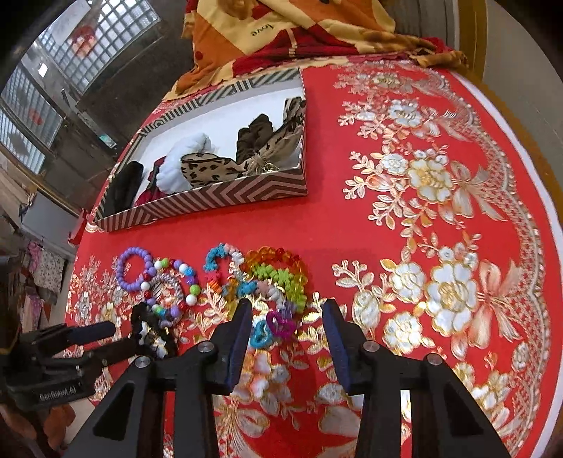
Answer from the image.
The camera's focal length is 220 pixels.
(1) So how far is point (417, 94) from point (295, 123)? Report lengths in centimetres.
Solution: Roughly 22.1 cm in a straight line.
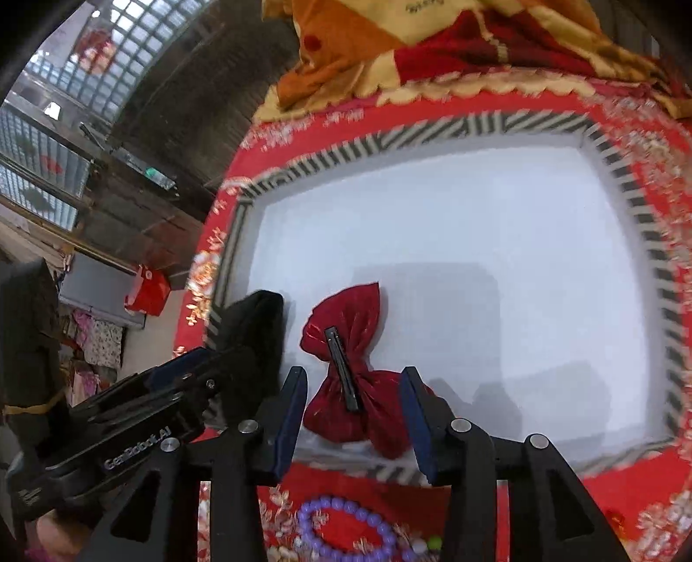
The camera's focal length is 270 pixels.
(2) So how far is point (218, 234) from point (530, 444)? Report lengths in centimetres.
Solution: Roughly 34.3 cm in a straight line.
